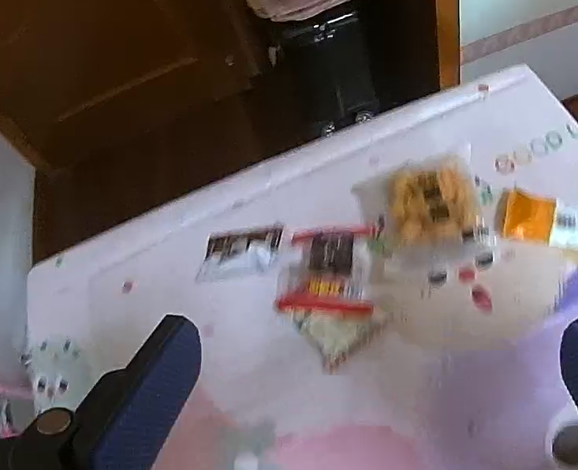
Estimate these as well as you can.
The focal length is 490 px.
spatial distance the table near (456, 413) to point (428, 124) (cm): 29.4
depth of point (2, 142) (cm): 139.9
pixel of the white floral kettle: No white floral kettle in this image
